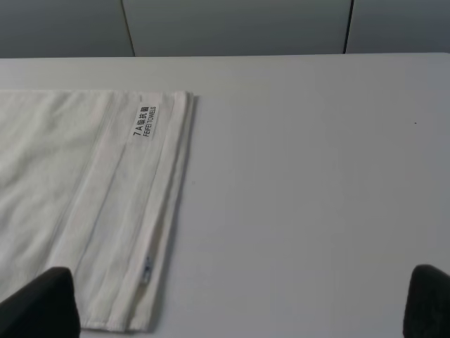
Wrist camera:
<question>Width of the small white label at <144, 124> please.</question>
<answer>For the small white label at <144, 124>, the width is 2.9 cm.</answer>
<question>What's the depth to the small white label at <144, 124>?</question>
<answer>The depth of the small white label at <144, 124> is 55.2 cm.</answer>
